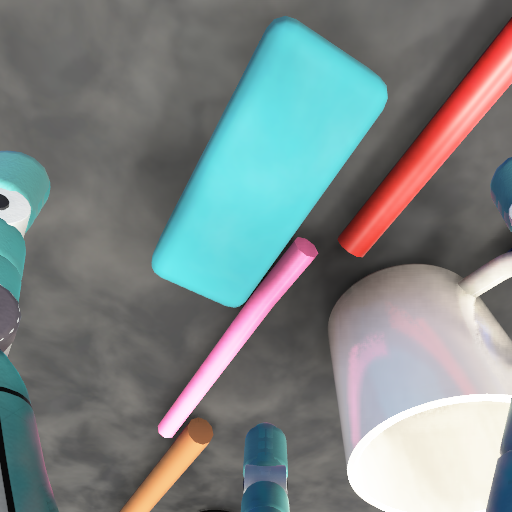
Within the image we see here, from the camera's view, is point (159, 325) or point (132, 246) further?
point (159, 325)

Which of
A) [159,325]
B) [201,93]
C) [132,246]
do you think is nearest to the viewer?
[201,93]

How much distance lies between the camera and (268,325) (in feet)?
0.812

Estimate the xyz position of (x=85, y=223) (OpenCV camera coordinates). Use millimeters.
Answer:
(-88, -17, 212)

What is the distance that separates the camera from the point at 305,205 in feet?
0.547

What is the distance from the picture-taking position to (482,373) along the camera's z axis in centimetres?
15.3

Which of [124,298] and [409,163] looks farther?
[124,298]

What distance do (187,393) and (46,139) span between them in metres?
0.169

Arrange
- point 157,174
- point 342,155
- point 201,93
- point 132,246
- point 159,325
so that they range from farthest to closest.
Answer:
point 159,325 > point 132,246 > point 157,174 > point 201,93 > point 342,155

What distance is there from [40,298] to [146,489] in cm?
18.2

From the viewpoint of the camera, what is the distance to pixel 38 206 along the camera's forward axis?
94 millimetres

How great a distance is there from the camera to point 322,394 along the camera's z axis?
281 mm

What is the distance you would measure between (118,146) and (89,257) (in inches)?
2.64

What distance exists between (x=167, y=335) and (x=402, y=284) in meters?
0.141

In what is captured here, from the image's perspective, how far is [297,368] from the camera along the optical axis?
26.7cm

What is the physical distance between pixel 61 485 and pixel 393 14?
0.412 m

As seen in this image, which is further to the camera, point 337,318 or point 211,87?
point 337,318

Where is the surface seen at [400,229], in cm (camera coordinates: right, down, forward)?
(7.3, -1.3, 21.0)

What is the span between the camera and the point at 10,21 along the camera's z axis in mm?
163

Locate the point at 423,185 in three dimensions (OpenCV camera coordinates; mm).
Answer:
(74, -31, 183)

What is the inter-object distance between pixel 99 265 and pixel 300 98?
14.4 cm

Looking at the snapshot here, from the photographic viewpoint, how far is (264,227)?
17.2 cm

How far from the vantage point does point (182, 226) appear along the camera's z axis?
0.569 feet
